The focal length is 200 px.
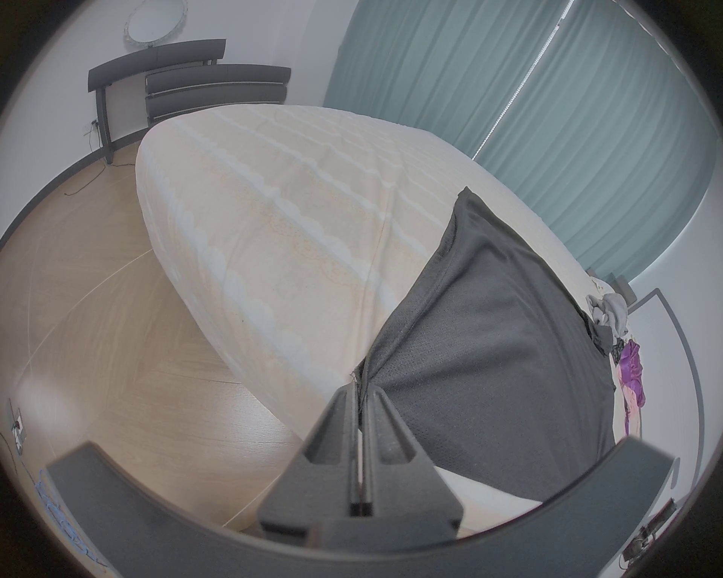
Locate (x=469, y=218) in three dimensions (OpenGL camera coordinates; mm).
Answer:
(167, 108, -264)

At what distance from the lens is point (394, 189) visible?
243 millimetres

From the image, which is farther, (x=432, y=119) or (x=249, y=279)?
(x=432, y=119)

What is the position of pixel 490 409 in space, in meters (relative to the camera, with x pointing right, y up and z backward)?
(0.097, -0.090, -0.114)

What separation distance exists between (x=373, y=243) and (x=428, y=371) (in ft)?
0.365

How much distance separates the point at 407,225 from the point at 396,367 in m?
0.151

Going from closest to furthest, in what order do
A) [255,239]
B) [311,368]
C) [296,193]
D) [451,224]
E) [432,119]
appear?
[311,368]
[255,239]
[296,193]
[451,224]
[432,119]

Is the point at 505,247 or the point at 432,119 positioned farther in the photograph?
the point at 432,119

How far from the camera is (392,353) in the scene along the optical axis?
0.383 ft

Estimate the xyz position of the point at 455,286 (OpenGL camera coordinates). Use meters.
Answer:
(0.089, 0.002, -0.172)

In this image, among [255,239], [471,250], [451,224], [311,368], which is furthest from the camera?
[451,224]

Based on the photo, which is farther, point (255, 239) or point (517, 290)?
point (517, 290)

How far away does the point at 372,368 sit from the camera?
0.352 ft

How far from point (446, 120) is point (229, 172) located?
5.748ft

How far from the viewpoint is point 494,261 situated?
0.225m

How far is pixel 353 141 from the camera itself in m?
0.316

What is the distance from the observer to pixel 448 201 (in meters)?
0.296

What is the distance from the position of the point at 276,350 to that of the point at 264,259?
63mm

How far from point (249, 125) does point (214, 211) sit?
0.243 m

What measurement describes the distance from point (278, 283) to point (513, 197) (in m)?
1.098

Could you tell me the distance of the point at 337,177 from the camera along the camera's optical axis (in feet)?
0.697

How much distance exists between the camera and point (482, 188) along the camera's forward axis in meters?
0.488

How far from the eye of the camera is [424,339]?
0.130 m
